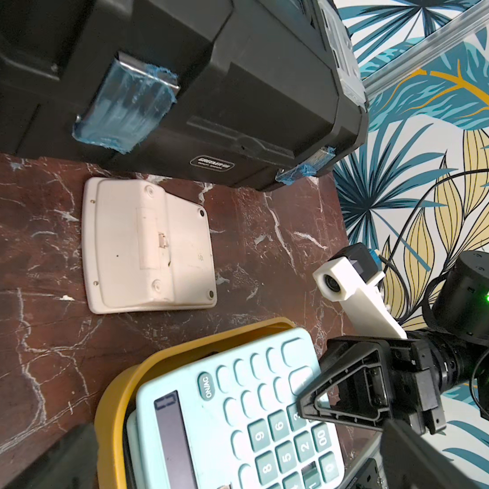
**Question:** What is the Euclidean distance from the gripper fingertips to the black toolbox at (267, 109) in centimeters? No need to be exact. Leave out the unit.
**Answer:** 24

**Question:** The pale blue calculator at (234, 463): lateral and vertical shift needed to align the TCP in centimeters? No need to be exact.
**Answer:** 0 left and 12 down

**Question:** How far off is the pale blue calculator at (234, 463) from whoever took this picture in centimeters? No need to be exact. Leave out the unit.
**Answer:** 21

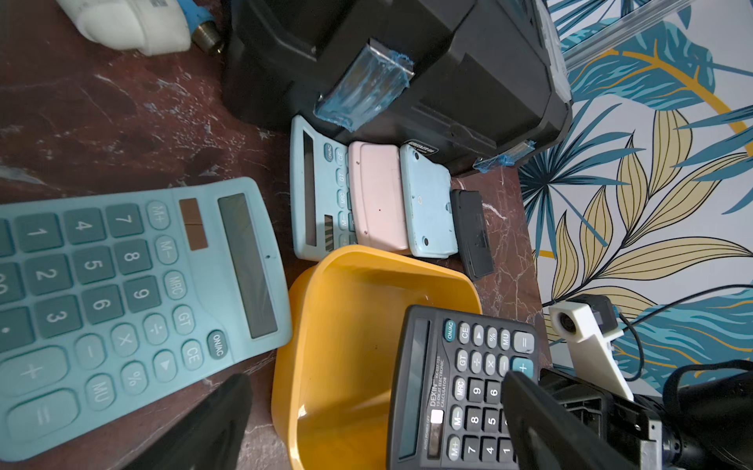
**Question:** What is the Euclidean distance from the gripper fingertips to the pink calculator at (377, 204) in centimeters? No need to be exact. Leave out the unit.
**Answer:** 21

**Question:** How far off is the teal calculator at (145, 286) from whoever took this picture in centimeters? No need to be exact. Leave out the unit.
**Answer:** 16

